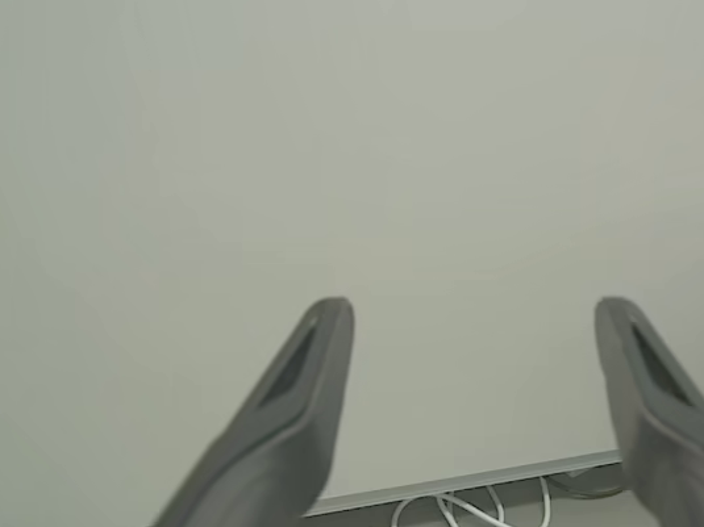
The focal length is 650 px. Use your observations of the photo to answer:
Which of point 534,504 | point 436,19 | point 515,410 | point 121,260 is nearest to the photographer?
point 436,19

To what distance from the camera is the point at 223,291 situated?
0.631 meters

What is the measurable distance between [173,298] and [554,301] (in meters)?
0.372

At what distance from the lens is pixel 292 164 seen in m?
0.590

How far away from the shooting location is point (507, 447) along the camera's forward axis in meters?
0.725

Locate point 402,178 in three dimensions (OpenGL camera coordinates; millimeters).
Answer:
(46, 79, -599)

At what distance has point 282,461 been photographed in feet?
0.265

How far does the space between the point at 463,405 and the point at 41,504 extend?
43.6cm

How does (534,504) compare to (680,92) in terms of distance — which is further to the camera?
(534,504)

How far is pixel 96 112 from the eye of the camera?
0.568 m

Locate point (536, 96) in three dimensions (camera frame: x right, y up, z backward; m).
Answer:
(0.168, 0.155, -0.575)

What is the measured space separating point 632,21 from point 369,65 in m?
0.244

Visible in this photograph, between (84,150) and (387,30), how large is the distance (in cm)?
26.6

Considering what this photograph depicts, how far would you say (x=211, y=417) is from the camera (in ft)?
2.234

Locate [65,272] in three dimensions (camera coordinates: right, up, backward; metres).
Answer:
(-0.243, -0.008, -0.618)

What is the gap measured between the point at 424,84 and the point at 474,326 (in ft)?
0.822

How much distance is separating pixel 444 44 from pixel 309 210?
191 millimetres

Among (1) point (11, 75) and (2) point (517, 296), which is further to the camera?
(2) point (517, 296)

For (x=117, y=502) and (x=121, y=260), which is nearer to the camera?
(x=121, y=260)

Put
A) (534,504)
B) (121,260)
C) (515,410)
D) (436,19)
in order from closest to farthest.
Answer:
(436,19) < (121,260) < (515,410) < (534,504)

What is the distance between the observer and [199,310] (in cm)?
63.7

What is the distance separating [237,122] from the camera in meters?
0.574

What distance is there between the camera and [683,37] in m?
0.558
